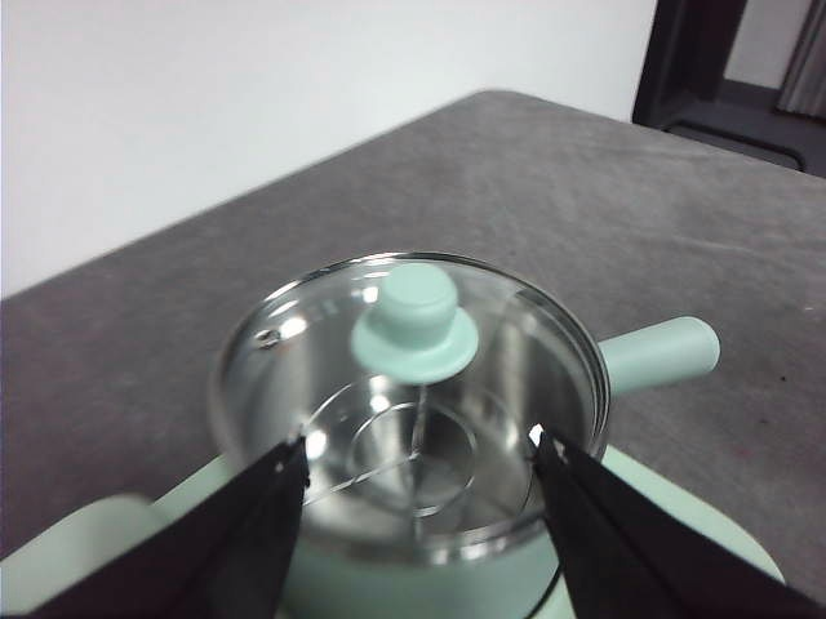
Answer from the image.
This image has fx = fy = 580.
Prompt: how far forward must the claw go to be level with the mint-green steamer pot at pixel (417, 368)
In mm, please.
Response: Roughly 89 millimeters.

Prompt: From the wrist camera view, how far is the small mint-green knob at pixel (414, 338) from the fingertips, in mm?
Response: Roughly 92 millimeters.

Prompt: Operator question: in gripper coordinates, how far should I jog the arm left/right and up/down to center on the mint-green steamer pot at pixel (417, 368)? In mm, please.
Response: Left: 3 millimeters / down: 24 millimeters.

